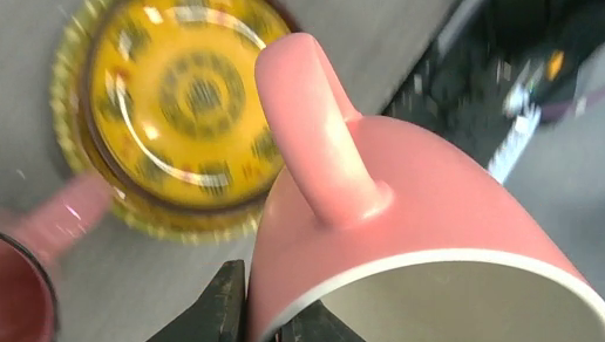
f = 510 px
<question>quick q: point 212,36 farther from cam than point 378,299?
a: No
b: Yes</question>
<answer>b</answer>
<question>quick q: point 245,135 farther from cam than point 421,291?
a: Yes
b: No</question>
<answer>a</answer>
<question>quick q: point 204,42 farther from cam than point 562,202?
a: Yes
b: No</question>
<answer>b</answer>
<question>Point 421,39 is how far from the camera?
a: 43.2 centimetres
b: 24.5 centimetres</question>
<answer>a</answer>
